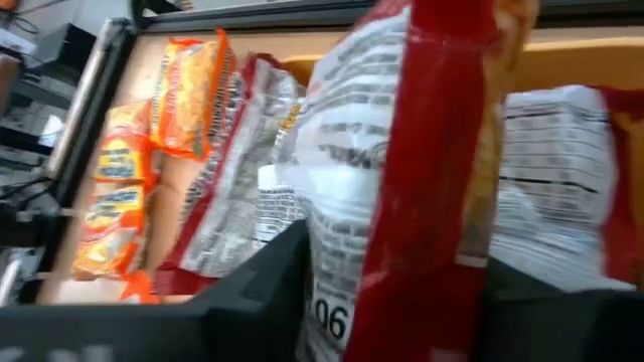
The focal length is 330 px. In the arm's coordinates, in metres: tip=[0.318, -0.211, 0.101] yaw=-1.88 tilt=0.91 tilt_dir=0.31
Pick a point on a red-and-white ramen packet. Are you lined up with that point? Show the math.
Red-and-white ramen packet: pixel (389, 170)
Going straight down, the gripper lands at: (449, 264)
Gap right in the picture ≈ 0.034 m (measured in the arm's xy plane; from this camera angle, the point appears left of the landing spot)
Gap up in the picture ≈ 0.002 m
Picture right, in the arm's axes = (cos(yaw), sin(yaw)) = (cos(-1.88), sin(-1.88)) = (-0.304, -0.953)
Picture up, in the arm's axes = (-sin(yaw), cos(yaw)) = (0.953, -0.304)
Move = gap right * picture right + gap up * picture up = 0.034 * (-0.304, -0.953) + 0.002 * (0.953, -0.304) = (-0.008, -0.033) m
Goal = tip + move = (0.318, -0.211) + (-0.008, -0.033) = (0.310, -0.244) m
Distance to move = sqrt((-0.008)^2 + (-0.033)^2) = 0.034 m
Lined up (within 0.02 m)? 0.034 >= 0.02, so no
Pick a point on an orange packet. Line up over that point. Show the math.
Orange packet: pixel (197, 65)
Going straight down, the gripper lands at: (449, 264)
Gap right in the picture ≈ -0.208 m
Gap up in the picture ≈ 0.203 m
Picture right, in the arm's axes = (cos(yaw), sin(yaw)) = (cos(-1.88), sin(-1.88)) = (-0.304, -0.953)
Picture up, in the arm's axes = (-sin(yaw), cos(yaw)) = (0.953, -0.304)
Move = gap right * picture right + gap up * picture up = -0.208 * (-0.304, -0.953) + 0.203 * (0.953, -0.304) = (0.257, 0.137) m
Goal = tip + move = (0.318, -0.211) + (0.257, 0.137) = (0.575, -0.074) m
Distance to move = sqrt(0.257^2 + 0.137^2) = 0.291 m
Already lined up (within 0.02 m)? 0.291 >= 0.02, so no
